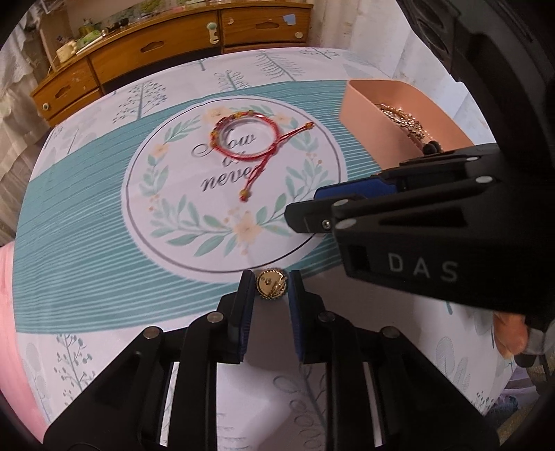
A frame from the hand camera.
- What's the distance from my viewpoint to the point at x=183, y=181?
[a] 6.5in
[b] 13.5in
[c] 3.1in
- [a]
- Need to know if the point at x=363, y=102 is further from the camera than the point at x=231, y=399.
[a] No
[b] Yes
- [b]
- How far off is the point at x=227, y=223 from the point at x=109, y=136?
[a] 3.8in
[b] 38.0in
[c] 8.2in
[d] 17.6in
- [c]
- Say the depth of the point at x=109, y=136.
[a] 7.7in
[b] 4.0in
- [a]
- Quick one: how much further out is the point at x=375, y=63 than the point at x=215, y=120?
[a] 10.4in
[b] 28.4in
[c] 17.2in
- [a]
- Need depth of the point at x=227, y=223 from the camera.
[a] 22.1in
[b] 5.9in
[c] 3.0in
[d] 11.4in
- [b]
